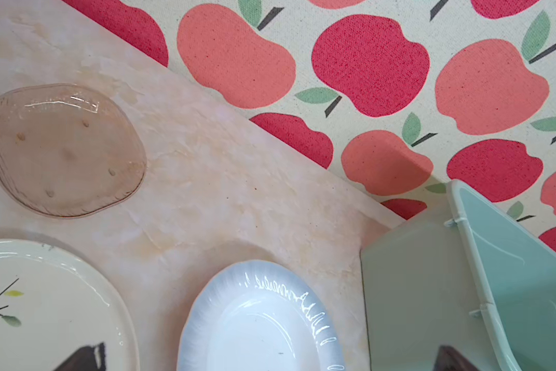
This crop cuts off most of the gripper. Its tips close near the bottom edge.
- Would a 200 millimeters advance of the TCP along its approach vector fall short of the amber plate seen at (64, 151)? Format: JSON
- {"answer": true}
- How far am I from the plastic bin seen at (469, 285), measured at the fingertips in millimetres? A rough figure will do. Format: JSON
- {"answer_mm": 402}
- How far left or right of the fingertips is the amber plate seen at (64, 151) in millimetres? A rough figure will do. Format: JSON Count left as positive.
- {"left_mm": 218}
